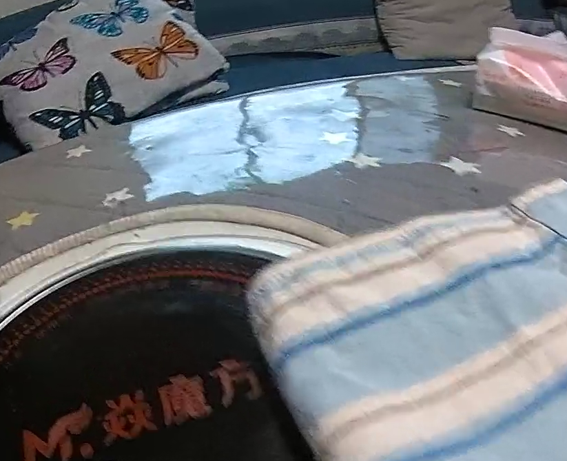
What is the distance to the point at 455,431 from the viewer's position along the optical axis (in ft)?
0.537

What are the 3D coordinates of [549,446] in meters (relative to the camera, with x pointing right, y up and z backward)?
(0.097, -0.074, -0.156)

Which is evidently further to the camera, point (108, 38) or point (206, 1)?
point (206, 1)

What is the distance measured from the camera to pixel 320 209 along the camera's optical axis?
323 millimetres

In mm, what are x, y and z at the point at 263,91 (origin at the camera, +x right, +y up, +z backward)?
(-20, 142, -512)

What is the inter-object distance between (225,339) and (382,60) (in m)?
1.667

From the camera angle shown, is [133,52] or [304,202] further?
[133,52]

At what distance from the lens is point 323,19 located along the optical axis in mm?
1764

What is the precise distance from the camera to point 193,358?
0.751 feet

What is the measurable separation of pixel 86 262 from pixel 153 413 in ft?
0.422

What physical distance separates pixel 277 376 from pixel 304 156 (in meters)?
0.222

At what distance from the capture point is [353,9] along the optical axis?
5.816ft

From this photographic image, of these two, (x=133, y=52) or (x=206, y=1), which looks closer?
(x=133, y=52)

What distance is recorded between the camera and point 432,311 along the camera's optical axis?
0.211m

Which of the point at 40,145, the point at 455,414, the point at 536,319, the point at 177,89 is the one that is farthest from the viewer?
the point at 177,89

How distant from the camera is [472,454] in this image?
154mm

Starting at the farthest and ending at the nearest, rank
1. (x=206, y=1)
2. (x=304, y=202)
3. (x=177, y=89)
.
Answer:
1. (x=206, y=1)
2. (x=177, y=89)
3. (x=304, y=202)

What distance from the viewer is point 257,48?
173.9 centimetres

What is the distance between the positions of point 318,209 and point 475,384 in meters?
0.166

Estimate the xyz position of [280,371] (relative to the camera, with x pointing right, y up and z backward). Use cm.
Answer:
(-0.1, -5.4, -19.5)

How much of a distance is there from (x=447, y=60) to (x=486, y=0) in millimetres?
340

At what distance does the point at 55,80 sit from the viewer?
124.3 cm

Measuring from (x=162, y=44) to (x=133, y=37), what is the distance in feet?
0.279
